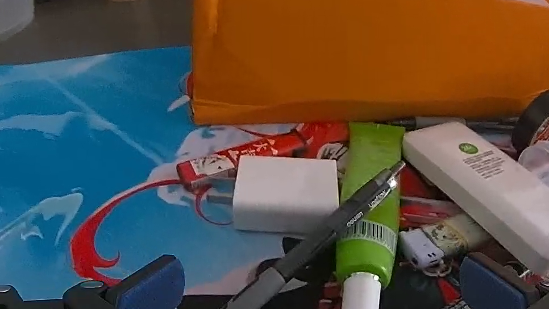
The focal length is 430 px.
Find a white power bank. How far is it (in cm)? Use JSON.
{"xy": [507, 200], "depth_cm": 21.5}
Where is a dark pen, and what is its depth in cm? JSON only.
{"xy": [257, 295], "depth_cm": 17.2}
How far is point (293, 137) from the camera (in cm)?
26.0
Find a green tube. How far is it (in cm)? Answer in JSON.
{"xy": [365, 254], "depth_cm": 18.9}
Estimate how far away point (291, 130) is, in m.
0.267
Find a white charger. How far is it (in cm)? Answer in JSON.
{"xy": [279, 194], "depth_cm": 20.8}
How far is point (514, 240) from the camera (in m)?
0.202
